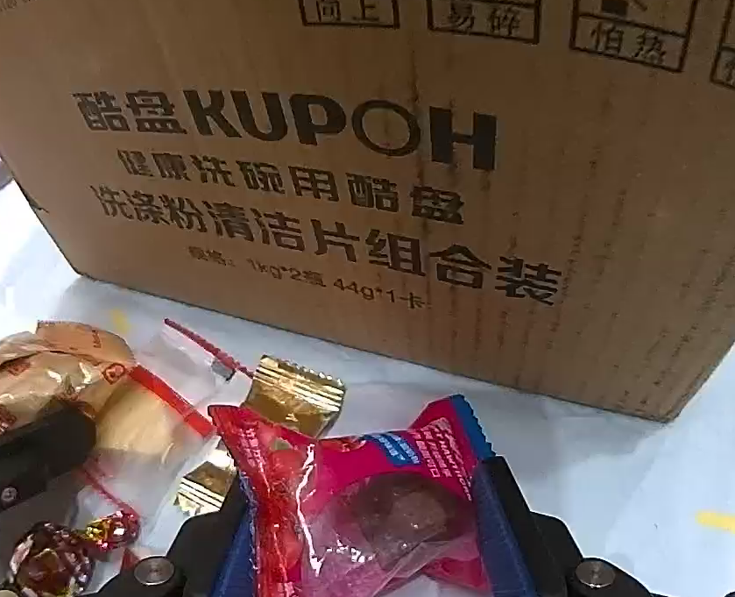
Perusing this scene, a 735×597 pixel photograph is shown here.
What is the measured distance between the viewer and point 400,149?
0.097 m

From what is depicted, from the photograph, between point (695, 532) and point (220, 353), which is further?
point (220, 353)

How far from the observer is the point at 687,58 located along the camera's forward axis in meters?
0.061

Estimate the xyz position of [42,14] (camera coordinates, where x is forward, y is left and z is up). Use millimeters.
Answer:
(95, 74, 66)

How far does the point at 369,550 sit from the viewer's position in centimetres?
10.8

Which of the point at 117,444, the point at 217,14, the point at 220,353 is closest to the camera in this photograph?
the point at 217,14

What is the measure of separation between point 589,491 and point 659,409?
1.18 inches

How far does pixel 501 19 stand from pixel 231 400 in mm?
132

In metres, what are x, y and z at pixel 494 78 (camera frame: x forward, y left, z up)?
(0.078, -0.020, 0.034)

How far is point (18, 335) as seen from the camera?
16.1 cm

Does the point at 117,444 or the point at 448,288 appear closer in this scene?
the point at 448,288

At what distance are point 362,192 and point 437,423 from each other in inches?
2.44

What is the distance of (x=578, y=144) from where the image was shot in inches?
3.20

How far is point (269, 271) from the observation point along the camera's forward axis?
14.7 centimetres

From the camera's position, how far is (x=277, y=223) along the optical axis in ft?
0.422

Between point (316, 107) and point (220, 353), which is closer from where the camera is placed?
point (316, 107)

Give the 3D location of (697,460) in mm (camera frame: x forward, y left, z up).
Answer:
(130, -95, -46)

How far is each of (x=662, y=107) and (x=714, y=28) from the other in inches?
0.63

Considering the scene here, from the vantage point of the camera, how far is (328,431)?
152 millimetres

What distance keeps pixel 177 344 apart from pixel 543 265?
125mm

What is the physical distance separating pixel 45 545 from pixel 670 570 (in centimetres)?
17.0

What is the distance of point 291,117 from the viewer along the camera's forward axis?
99 millimetres

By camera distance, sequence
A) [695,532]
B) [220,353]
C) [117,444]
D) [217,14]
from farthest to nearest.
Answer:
1. [220,353]
2. [117,444]
3. [695,532]
4. [217,14]
